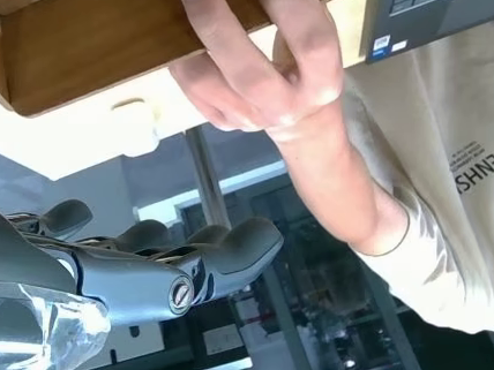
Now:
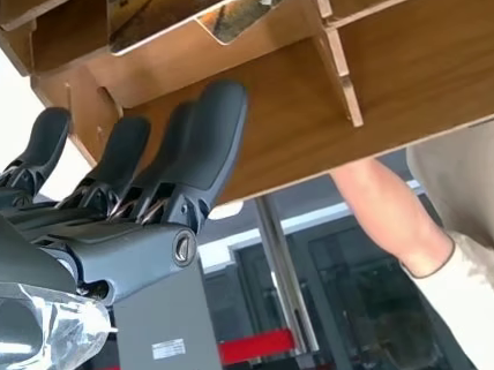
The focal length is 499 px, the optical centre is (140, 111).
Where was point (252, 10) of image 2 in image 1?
out of view
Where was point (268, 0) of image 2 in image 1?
out of view
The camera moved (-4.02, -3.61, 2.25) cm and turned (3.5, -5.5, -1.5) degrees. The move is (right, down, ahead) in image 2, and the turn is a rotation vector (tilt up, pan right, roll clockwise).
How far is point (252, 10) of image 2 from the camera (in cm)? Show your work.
Match in image 1: out of view, so can't triangulate
Estimated depth ≈ 22.9 cm
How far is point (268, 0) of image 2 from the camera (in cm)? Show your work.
Match in image 1: out of view, so can't triangulate
Estimated depth ≈ 22.6 cm
